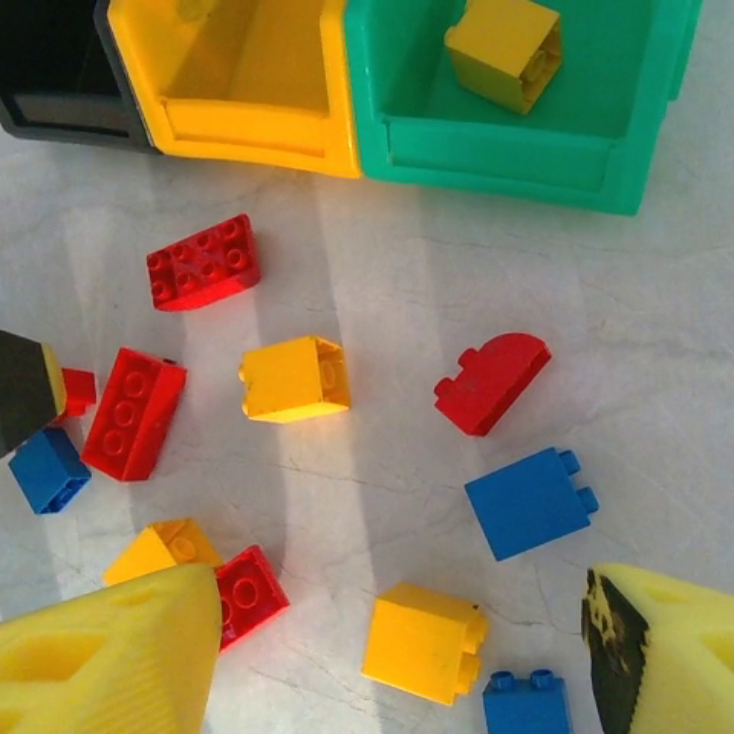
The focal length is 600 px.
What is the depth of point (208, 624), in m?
0.09
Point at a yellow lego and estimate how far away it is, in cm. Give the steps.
Position in the image: (425, 635)
Opposite edges: (370, 628), (479, 659)
Size in the image = sqrt((479 - 370)^2 + (659 - 628)^2) = 113 px
Real size ≈ 4.6 cm
Distance = focal length * real size / size in the image = 600 * 4.6 / 113 = 24.4 cm
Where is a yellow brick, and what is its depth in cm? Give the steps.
Position in the image: (294, 378)
Opposite edges: (245, 390), (344, 369)
Size in the image = sqrt((344 - 245)^2 + (390 - 369)^2) = 101 px
Real size ≈ 4.8 cm
Distance = focal length * real size / size in the image = 600 * 4.8 / 101 = 28.5 cm
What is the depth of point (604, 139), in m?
0.22
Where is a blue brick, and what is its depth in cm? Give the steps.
Position in the image: (528, 505)
Opposite edges: (480, 524), (572, 484)
Size in the image = sqrt((572 - 480)^2 + (524 - 484)^2) = 100 px
Real size ≈ 3.8 cm
Distance = focal length * real size / size in the image = 600 * 3.8 / 100 = 22.8 cm
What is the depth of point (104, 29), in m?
0.28
